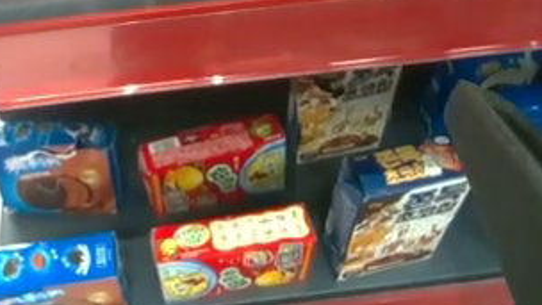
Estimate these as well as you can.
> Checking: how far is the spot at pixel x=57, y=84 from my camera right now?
279 millimetres
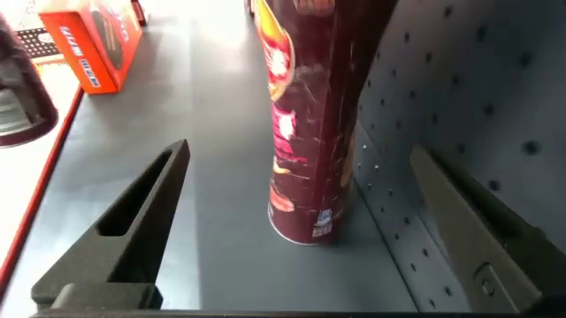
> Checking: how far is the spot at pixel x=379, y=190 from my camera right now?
261 millimetres
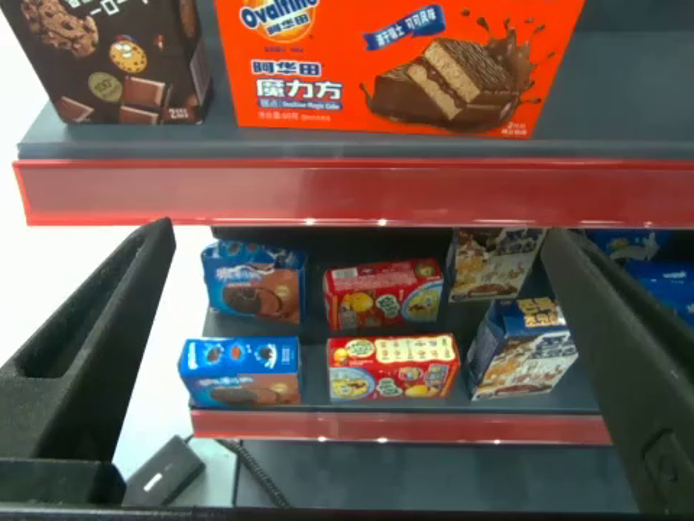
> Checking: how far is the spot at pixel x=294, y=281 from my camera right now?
649 millimetres
